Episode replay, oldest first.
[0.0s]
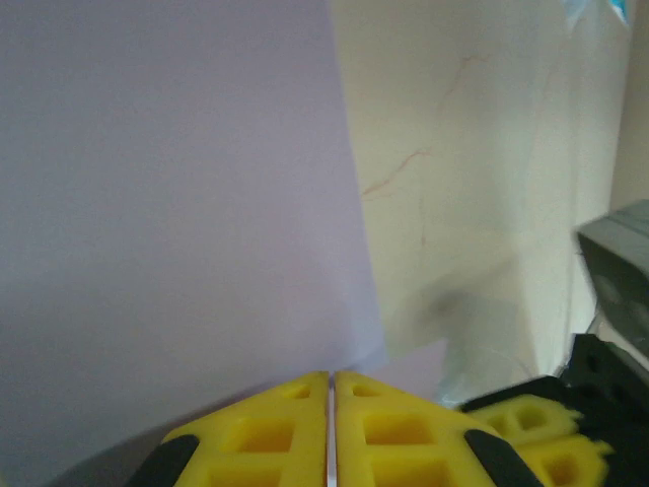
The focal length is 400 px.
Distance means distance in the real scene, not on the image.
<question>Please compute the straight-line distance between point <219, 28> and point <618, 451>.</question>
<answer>15.8 cm</answer>
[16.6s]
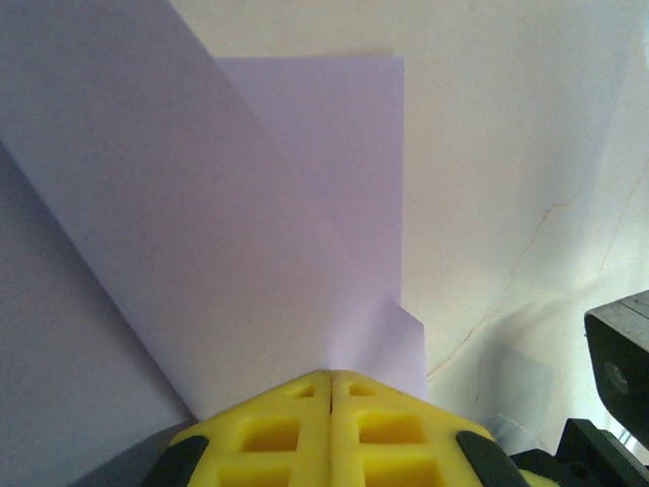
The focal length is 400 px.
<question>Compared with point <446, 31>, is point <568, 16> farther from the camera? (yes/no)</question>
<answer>yes</answer>
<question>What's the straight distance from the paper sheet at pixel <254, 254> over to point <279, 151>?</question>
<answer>1.9 cm</answer>
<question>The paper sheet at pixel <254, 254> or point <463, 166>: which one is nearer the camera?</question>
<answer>the paper sheet at pixel <254, 254></answer>
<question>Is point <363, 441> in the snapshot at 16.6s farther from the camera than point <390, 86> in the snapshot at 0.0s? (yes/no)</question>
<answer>no</answer>
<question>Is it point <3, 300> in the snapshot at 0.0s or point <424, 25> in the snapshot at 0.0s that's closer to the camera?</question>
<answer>point <3, 300> in the snapshot at 0.0s</answer>
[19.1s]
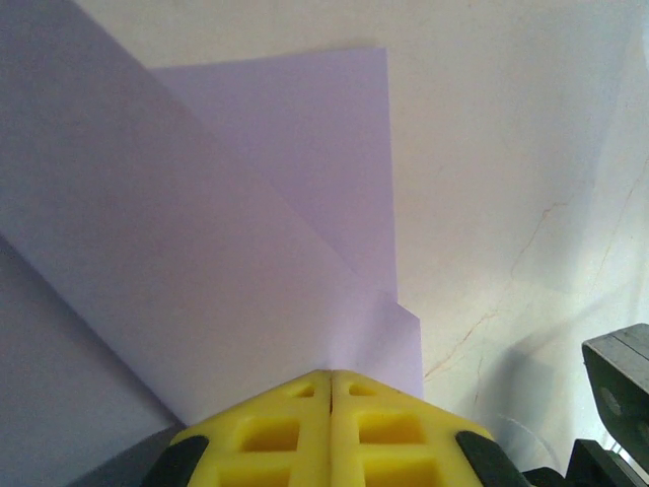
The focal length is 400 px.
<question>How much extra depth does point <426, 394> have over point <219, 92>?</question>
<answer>6.5 cm</answer>
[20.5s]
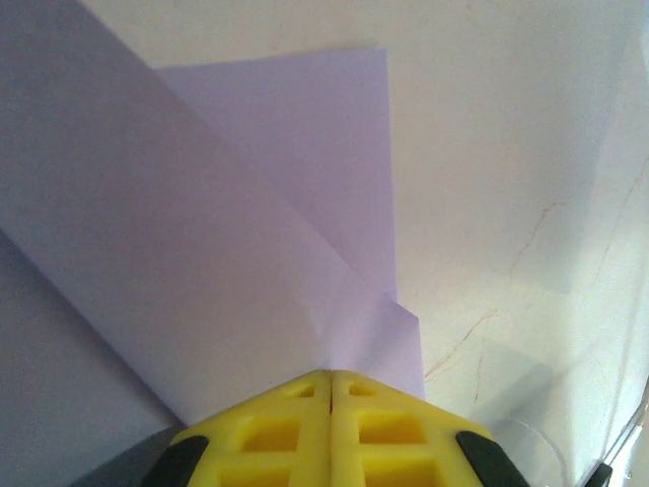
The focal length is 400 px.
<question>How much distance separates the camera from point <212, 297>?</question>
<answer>6.9 cm</answer>
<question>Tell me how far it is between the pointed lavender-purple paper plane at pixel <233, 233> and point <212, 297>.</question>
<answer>1.2 cm</answer>
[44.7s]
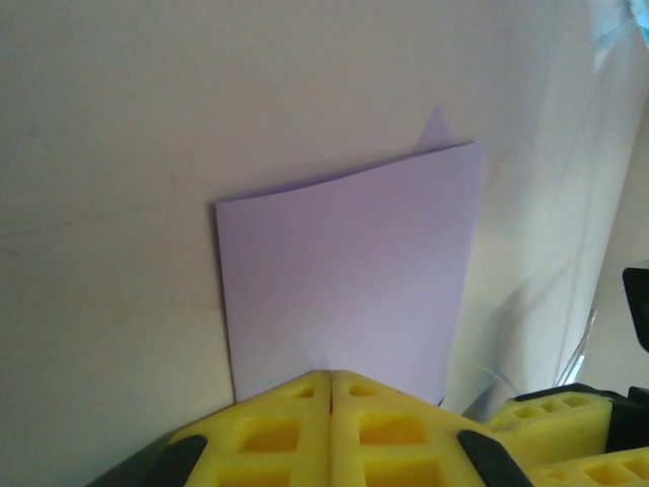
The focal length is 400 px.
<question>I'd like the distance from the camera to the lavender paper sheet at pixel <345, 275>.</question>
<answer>9.3 cm</answer>
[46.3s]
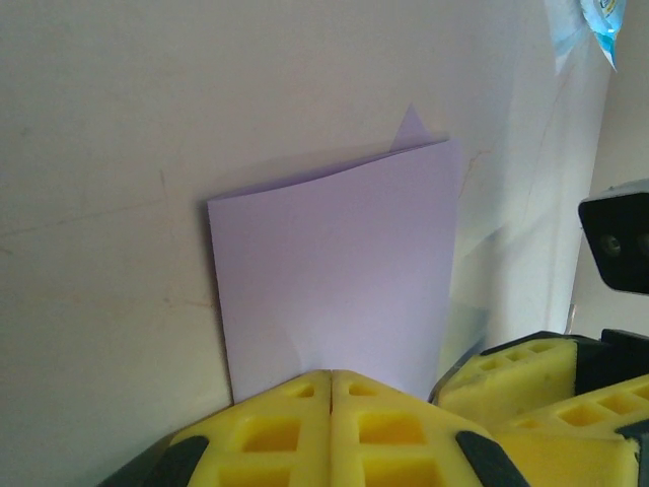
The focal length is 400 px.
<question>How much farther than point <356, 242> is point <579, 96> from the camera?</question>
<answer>20.8 cm</answer>
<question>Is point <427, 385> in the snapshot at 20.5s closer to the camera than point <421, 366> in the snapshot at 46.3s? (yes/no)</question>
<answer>yes</answer>
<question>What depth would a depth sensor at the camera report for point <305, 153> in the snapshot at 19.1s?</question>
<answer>7.5 cm</answer>
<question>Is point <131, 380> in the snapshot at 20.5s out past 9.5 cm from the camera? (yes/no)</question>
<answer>no</answer>
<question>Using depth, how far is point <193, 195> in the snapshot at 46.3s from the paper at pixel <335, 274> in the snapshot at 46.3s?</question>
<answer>4.3 cm</answer>
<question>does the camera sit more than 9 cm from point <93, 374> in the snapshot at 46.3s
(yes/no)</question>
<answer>no</answer>
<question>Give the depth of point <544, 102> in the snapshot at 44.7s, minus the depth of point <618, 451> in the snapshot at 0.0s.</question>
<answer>5.1 cm</answer>
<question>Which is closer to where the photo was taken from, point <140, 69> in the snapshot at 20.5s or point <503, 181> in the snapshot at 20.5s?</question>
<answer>point <140, 69> in the snapshot at 20.5s</answer>
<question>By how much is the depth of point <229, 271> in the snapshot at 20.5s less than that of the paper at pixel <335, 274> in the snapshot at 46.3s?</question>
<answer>2.5 cm</answer>
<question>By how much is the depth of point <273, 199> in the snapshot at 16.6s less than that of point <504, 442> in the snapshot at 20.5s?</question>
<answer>11.7 cm</answer>
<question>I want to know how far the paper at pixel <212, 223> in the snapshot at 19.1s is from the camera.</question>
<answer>6.6 cm</answer>
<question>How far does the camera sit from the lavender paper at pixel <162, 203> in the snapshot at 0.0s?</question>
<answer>8.0 cm</answer>
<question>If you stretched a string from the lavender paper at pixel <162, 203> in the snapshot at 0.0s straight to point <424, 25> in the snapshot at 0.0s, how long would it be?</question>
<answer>11.2 cm</answer>
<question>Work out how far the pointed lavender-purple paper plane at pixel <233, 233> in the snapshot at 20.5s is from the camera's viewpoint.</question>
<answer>6.9 cm</answer>
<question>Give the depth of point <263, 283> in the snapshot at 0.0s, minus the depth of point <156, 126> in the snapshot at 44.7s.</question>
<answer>5.0 cm</answer>
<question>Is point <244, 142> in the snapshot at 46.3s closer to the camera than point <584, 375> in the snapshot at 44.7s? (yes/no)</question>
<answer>yes</answer>
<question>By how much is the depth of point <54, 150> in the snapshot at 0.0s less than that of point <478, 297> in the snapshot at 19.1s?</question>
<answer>6.8 cm</answer>
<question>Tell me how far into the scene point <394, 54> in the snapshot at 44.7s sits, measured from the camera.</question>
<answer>8.7 cm</answer>
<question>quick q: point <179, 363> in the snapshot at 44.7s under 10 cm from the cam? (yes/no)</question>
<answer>yes</answer>
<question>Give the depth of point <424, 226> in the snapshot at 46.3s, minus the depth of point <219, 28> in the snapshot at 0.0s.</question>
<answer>4.5 cm</answer>
